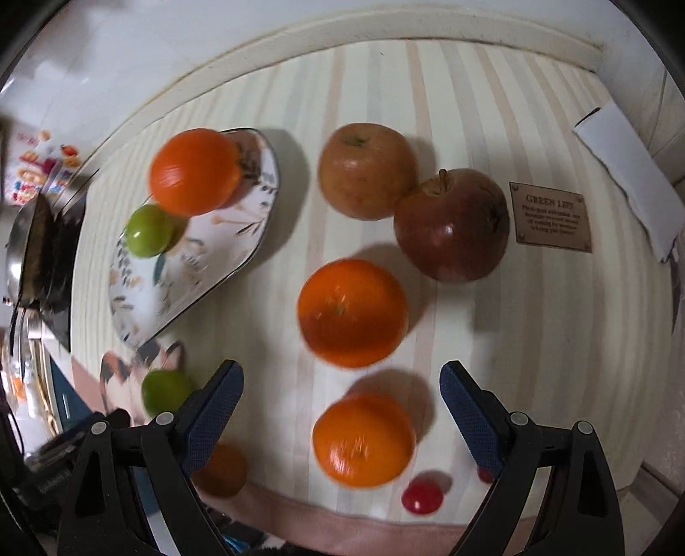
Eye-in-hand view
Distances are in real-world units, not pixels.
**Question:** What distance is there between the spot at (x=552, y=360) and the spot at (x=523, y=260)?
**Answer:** 7.5 cm

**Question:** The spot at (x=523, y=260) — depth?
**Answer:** 15.2 cm

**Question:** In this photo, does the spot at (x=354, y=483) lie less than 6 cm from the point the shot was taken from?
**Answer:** no

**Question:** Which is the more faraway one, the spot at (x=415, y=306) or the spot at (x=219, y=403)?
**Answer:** the spot at (x=415, y=306)

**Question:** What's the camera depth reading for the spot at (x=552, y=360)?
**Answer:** 13.8 cm

